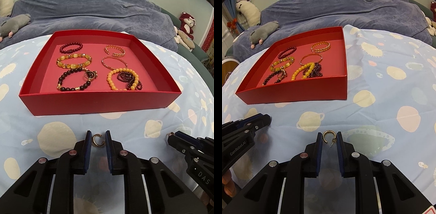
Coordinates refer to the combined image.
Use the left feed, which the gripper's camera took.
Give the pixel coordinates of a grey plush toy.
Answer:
[14, 27]

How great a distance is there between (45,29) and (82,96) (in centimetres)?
85.8

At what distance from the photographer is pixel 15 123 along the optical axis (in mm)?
106

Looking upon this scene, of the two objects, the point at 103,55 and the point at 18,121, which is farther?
the point at 103,55

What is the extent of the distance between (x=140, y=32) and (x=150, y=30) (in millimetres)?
205

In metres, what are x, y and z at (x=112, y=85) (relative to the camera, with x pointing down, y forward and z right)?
(-0.038, 0.175, 0.009)

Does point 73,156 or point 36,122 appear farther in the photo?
point 36,122

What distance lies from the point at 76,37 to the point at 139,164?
0.316 meters

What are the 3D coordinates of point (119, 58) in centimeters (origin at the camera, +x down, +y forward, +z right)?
(-11.9, 23.2, 3.3)

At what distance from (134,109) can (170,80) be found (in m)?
0.096

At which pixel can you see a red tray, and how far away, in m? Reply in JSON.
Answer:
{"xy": [98, 102], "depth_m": 0.122}

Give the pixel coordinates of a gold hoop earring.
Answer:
[96, 140]

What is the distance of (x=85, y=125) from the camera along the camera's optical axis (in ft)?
0.436

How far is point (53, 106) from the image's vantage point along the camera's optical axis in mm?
110

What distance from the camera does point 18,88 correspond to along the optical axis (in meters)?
0.137

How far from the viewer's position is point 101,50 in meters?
0.246

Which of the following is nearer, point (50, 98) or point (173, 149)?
point (50, 98)

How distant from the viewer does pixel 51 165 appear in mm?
60

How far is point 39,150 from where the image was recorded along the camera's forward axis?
10.0 centimetres

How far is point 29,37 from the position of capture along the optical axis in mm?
486
